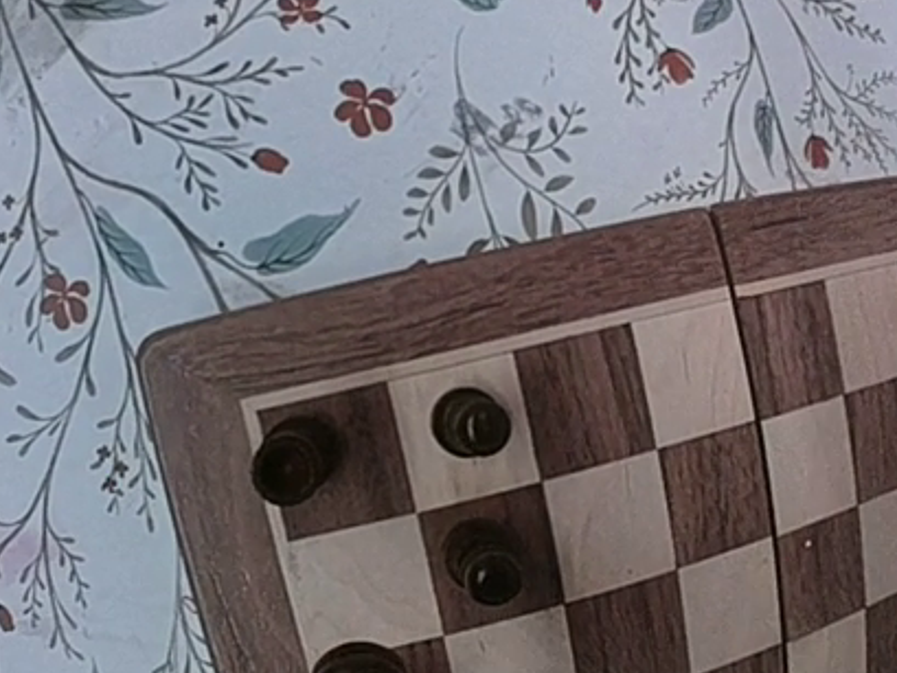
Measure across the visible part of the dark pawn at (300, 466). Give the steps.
Real size ≈ 1.4 cm
Endpoints: (268, 433), (320, 486)
Apparent size = √((320 - 268)² + (486 - 433)²) = 74 px
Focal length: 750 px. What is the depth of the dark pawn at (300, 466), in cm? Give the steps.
Distance = focal length · real size / apparent size = 750 · 1.4 / 74 = 14.2 cm
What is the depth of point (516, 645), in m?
0.167
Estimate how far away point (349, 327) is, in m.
0.167
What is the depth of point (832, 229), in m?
0.167
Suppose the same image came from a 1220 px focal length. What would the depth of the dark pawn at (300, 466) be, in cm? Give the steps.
Distance = focal length · real size / apparent size = 1220 · 1.4 / 74 = 23.1 cm
